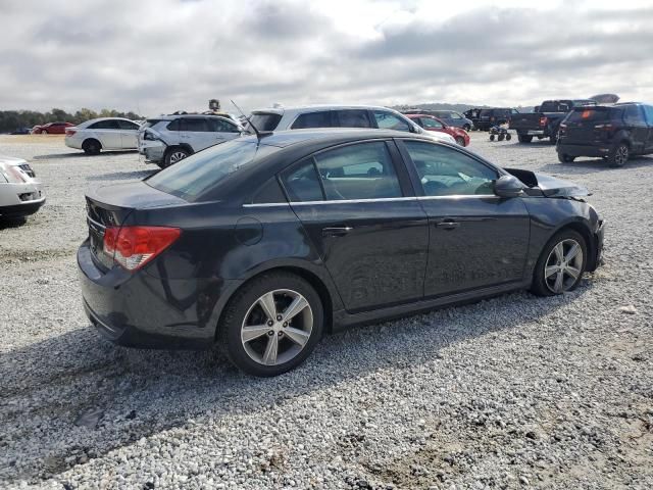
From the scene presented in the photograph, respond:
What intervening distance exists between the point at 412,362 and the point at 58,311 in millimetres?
3101

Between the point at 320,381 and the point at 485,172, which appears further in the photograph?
the point at 485,172

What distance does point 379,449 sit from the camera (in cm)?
281

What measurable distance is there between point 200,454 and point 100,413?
30.6 inches

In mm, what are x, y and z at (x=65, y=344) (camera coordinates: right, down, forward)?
(-1961, 748, 4031)

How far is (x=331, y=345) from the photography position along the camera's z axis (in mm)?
4031

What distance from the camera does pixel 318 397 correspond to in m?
3.30

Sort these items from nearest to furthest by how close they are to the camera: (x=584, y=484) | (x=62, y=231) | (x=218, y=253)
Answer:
(x=584, y=484), (x=218, y=253), (x=62, y=231)

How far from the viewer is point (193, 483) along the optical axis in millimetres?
2549

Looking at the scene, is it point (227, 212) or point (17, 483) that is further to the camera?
point (227, 212)

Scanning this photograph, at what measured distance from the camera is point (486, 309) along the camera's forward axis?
4652 mm

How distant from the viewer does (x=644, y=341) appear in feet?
13.2

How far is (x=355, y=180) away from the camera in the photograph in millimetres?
3822

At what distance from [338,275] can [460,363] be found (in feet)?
3.44

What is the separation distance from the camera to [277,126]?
995 centimetres

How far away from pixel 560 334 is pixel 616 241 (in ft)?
11.1

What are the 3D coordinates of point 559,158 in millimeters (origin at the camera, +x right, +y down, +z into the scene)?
(7021, -2596, 16141)

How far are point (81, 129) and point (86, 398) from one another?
20940 mm

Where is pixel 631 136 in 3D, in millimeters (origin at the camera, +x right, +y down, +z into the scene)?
(8474, -3024, 14914)

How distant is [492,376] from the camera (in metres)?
3.52

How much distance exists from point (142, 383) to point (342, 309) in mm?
1402

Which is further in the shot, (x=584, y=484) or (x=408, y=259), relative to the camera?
(x=408, y=259)

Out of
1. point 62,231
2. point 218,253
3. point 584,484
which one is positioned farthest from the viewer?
point 62,231
